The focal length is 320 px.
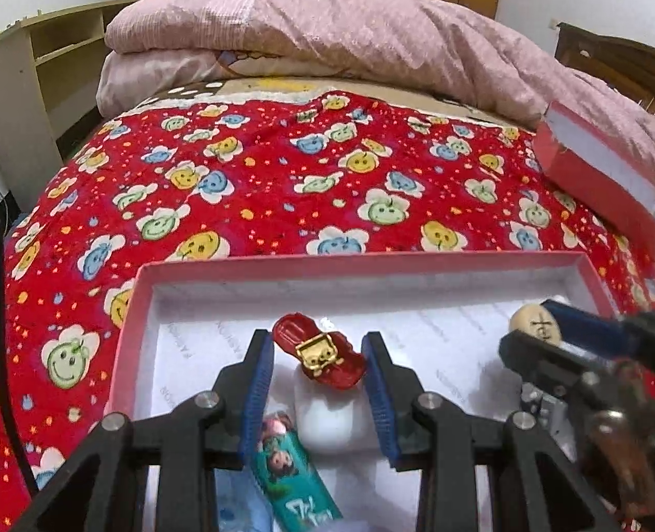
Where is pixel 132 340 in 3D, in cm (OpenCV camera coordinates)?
(-8.3, 3.2, 11.5)

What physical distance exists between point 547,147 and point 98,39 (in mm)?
1632

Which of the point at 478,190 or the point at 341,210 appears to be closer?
the point at 341,210

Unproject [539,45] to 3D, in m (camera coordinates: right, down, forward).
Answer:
(1.667, -1.671, 1.586)

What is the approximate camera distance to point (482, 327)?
6.56 inches

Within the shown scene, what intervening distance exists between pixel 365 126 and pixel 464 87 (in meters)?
0.368

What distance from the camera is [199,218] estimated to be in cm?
20.2

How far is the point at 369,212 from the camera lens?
219mm

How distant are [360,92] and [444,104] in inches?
6.65

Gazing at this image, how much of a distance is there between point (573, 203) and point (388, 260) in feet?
1.054

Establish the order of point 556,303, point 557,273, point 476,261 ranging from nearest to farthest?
point 556,303 < point 476,261 < point 557,273

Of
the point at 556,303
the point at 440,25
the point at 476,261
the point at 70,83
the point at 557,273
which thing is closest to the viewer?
the point at 556,303

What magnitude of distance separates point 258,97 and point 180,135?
135 mm

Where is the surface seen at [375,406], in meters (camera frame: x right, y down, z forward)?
(0.016, 0.045, 0.095)

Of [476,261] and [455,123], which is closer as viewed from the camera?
[476,261]

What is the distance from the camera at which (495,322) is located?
169mm

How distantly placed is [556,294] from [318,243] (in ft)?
0.582

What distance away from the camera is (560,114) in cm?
35.6

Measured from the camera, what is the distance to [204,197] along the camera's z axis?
8.60 inches

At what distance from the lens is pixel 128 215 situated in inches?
7.70

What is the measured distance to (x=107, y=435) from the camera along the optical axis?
0.057m

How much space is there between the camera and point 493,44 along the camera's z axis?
513 millimetres

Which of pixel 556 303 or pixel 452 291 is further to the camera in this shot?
pixel 452 291
